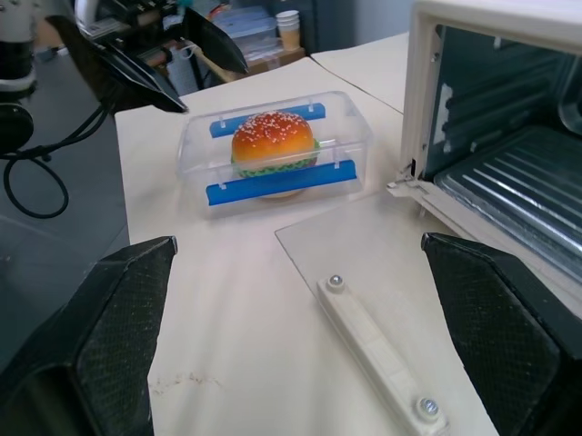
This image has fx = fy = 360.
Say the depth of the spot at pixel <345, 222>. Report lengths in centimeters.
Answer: Roughly 37.0cm.
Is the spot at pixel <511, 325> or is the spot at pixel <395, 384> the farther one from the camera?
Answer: The spot at pixel <395, 384>.
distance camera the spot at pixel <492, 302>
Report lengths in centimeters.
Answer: Roughly 7.1cm.
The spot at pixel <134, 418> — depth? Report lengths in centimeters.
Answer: Roughly 7.0cm.
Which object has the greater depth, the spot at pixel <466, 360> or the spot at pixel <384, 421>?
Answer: The spot at pixel <384, 421>.
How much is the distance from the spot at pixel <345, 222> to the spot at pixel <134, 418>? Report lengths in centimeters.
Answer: Roughly 31.6cm.
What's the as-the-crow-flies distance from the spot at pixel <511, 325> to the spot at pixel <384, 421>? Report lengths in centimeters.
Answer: Roughly 19.0cm.
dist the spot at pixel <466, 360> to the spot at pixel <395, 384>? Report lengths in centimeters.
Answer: Roughly 16.2cm.
